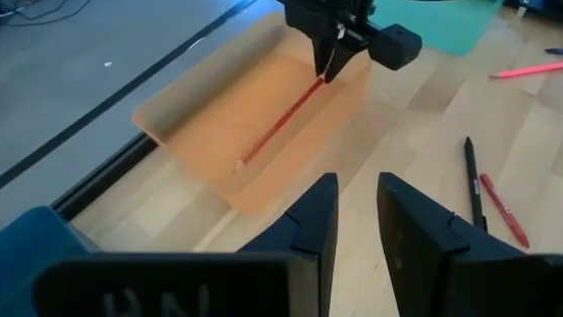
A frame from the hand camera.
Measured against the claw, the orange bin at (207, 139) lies left.
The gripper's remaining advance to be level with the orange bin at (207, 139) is 31.5 centimeters.
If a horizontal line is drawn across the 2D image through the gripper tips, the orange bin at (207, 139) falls above it.
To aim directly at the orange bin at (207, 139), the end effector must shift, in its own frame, down.
